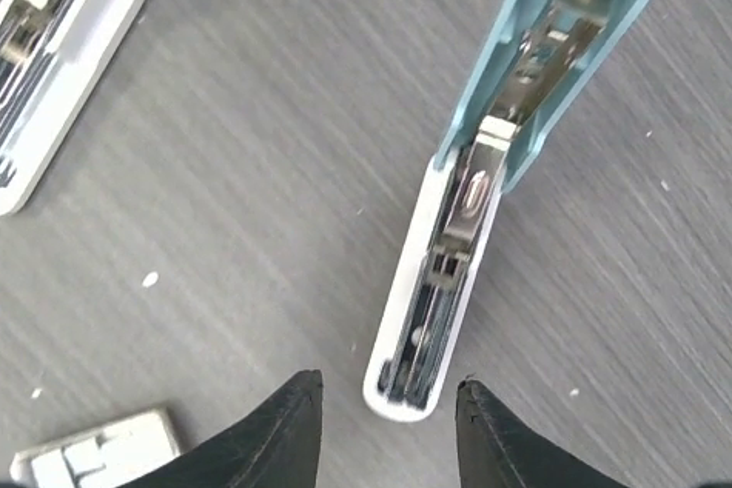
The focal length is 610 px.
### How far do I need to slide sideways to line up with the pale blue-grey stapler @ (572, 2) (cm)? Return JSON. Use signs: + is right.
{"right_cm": 4.0}

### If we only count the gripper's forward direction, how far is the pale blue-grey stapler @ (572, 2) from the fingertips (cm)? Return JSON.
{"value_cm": 5.4}

